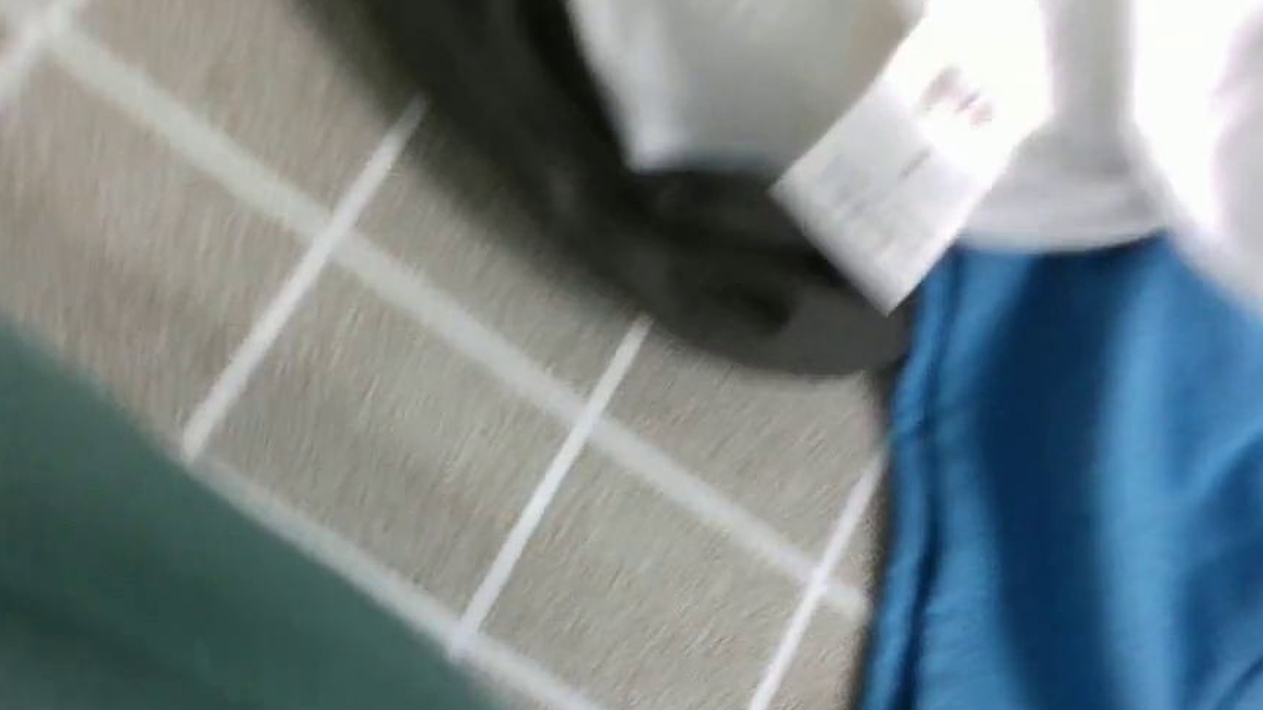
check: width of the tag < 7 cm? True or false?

true

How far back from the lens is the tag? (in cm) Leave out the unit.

21.5

